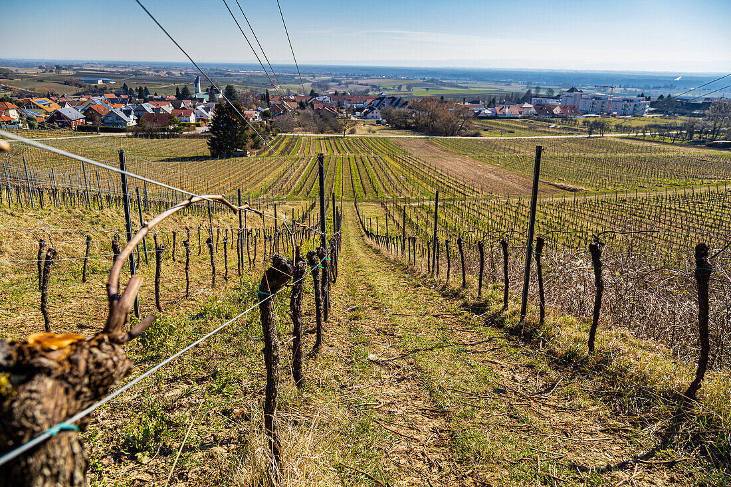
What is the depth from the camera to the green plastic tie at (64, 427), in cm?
129.1
